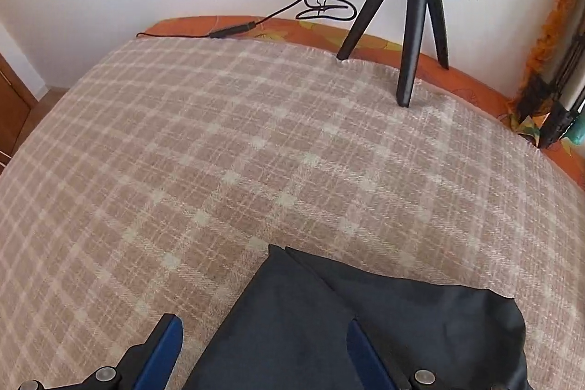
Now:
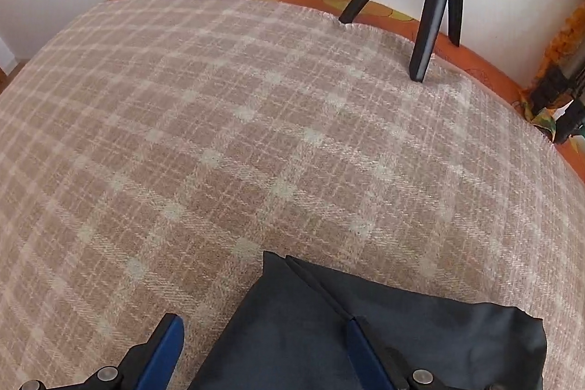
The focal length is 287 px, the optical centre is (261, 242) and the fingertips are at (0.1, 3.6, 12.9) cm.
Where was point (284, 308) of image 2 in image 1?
[283, 285]
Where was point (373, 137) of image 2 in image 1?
[360, 157]
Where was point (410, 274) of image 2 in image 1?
[391, 264]
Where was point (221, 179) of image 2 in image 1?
[239, 193]
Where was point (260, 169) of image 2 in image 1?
[269, 186]
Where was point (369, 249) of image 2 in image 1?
[354, 244]
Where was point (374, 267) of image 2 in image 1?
[358, 258]
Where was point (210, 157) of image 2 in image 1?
[230, 177]
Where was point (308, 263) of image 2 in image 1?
[304, 253]
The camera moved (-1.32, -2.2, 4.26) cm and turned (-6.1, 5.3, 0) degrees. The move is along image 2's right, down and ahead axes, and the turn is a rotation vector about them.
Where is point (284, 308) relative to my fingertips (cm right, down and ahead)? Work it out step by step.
Match in image 1: (283, 285)
Lens distortion: small
With the camera's turn undone = (283, 285) rotated by (6.1, -5.3, 0) degrees = (256, 254)
Disparity in y = 254 - 308 = -54 px
Pixels from centre = 254 - 242 = 12 px
Depth = (focal length · move down - pixels from centre · move ahead) / disparity = (287 · (-2.2) - 12 · 4.26) / (-54) = (-631.4 - 51.12) / (-54) = -682.52 / (-54) = 12.6 cm
Right of the camera = (x - centre x) · depth / focal length = (284 - 261) · 12.6 / 287 = 1.0 cm
Down from the camera = (y - centre y) · depth / focal length = (308 - 242) · 12.6 / 287 = 2.9 cm
Offset = (right, down, depth) - fingertips = (1.0, 2.9, 12.6) - (0.1, 3.6, 12.9) = (0.9, -0.7, -0.3) cm
Between the fingers? yes
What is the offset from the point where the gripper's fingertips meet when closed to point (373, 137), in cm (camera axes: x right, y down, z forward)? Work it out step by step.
Match in image 1: (360, 157)
Lens distortion: large, but it has little effect on this depth
With the camera's turn undone = (360, 157) rotated by (6.1, -5.3, 0) degrees = (334, 125)
Disparity in x = 334 - 373 = -39 px
Pixels from centre = 334 - 261 = 73 px
Depth = (focal length · move right - pixels from centre · move ahead) / disparity = (287 · (-1.32) - 73 · 4.26) / (-39) = (-378.84 - 310.98) / (-39) = -689.82 / (-39) = 17.7 cm
Right of the camera ≈ 7.7 cm
Down from the camera ≈ -7.2 cm
Offset = (right, down, depth) - fingertips = (7.7, -7.2, 17.7) - (0.1, 3.6, 12.9) = (7.6, -10.8, 4.8) cm
Between the fingers? no
